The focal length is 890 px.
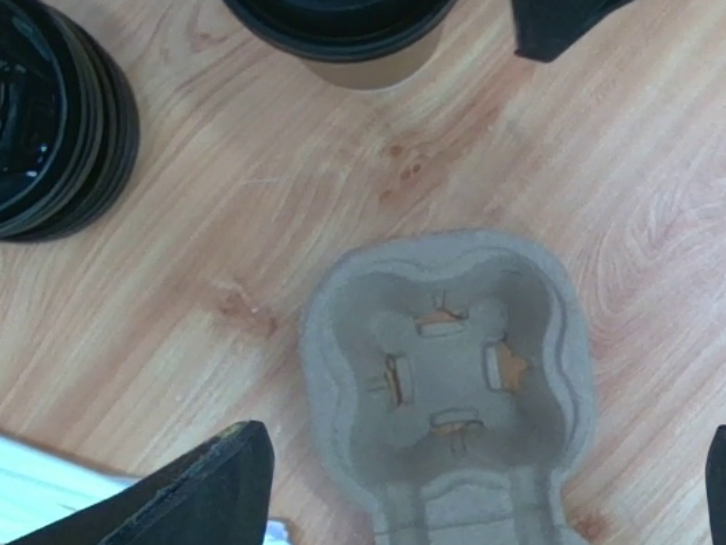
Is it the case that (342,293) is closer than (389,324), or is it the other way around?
(342,293)

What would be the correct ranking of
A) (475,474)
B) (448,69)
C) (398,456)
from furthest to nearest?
1. (448,69)
2. (398,456)
3. (475,474)

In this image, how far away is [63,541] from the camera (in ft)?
0.323

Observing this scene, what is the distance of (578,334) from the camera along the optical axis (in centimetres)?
32.2

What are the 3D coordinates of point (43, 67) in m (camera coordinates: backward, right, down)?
(-0.317, -0.104, -0.067)

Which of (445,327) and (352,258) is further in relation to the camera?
(445,327)

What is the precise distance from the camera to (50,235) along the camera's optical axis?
36.0 centimetres

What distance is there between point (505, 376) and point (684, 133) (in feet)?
0.420

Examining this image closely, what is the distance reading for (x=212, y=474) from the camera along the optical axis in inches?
4.81

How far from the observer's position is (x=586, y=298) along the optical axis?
366mm

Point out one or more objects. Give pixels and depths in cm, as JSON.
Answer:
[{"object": "two-well pulp cup carrier", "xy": [464, 509], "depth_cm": 32.0}]

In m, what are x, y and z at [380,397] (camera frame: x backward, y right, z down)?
(-0.357, 0.008, 0.050)

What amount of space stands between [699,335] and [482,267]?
10.3cm

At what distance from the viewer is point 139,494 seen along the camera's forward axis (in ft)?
0.376

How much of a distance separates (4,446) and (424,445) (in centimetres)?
16.9

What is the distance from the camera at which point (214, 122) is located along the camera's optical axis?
15.30 inches

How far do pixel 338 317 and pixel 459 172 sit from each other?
0.087 metres

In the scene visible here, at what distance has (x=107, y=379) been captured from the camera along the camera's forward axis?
1.257ft
